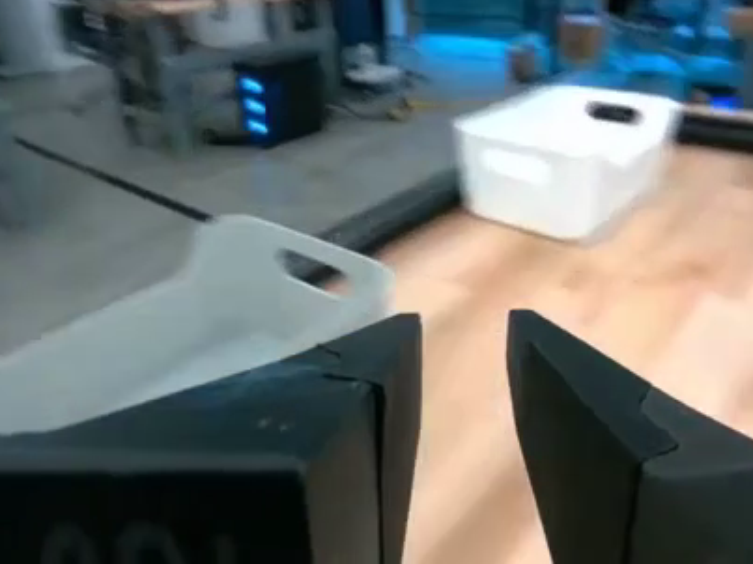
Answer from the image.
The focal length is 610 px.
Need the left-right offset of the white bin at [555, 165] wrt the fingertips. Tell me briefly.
105 mm to the right, more or less.
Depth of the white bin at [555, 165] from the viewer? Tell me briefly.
Depth: 473 mm.
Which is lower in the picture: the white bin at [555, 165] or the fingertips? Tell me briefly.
In the picture, the fingertips appear lower than the white bin at [555, 165].
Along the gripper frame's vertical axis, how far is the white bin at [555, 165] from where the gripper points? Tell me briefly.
It's 55 mm down.
